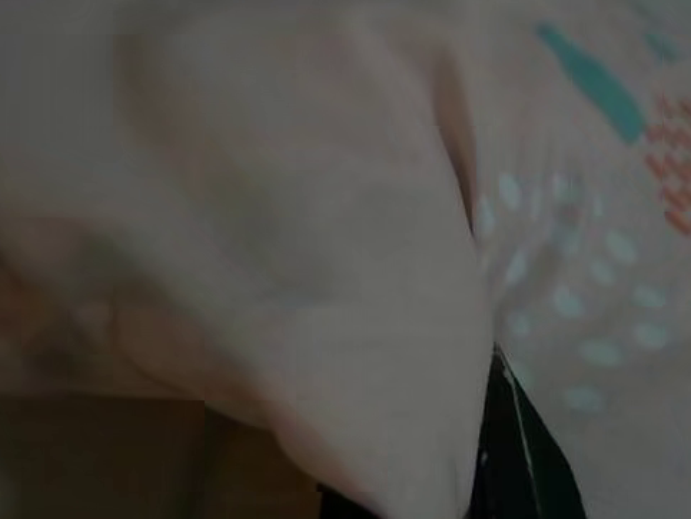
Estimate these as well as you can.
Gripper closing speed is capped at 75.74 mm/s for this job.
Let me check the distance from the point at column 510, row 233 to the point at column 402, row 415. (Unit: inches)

About 1.9 inches

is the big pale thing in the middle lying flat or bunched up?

bunched up

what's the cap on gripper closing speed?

The gripper closing speed is capped at 75.74 mm/s.

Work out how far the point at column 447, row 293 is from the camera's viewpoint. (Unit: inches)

About 3.0 inches

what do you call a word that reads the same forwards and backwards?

It's called a palindrome.

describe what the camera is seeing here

A dim, close-up view of pale fabric, with teal, light blue and orange-red marks on the right and dark shapes along the bottom.

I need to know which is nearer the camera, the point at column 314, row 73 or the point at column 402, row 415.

The point at column 402, row 415

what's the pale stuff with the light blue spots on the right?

patterned fabric

